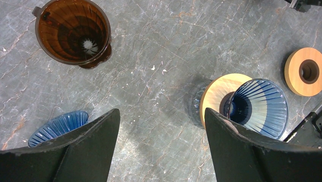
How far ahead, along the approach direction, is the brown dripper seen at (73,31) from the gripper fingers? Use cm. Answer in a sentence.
The remaining forward travel before the fingers are even with the brown dripper seen at (73,31) is 19.0 centimetres.
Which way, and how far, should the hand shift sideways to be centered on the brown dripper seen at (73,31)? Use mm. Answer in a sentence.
Centering the tool tip on the brown dripper seen at (73,31) calls for a sideways translation of 159 millimetres to the left.
